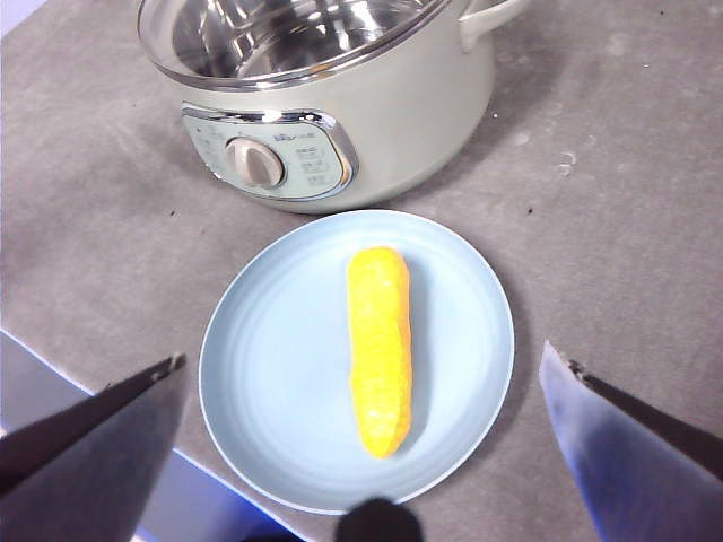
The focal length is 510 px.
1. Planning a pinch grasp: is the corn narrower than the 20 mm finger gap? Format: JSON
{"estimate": false}
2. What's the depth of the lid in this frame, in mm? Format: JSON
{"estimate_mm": 413}
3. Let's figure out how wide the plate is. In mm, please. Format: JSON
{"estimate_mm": 196}
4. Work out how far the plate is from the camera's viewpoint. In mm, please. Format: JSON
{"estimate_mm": 347}
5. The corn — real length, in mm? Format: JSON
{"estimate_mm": 128}
